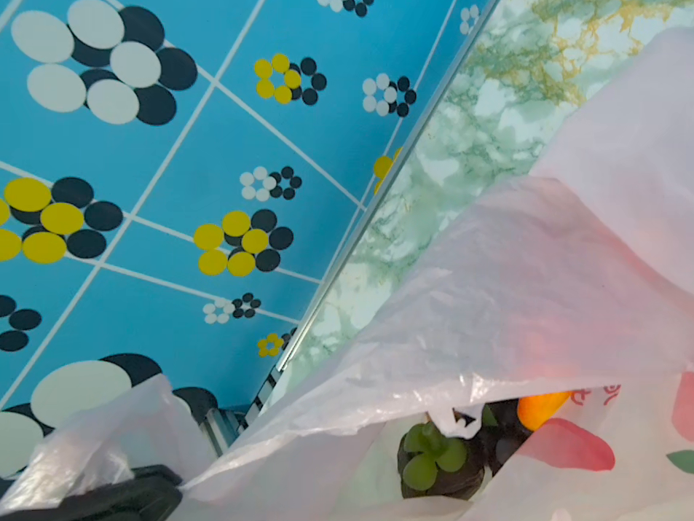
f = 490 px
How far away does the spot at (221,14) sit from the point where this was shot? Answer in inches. 20.7 inches
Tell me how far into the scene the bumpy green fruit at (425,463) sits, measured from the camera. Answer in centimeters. 30.2 centimeters
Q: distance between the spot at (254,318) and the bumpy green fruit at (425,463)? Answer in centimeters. 40.3 centimeters
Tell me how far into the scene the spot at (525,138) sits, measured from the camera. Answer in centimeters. 43.9 centimeters
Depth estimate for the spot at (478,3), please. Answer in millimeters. 621 millimeters
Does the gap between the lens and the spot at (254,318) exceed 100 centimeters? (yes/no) no
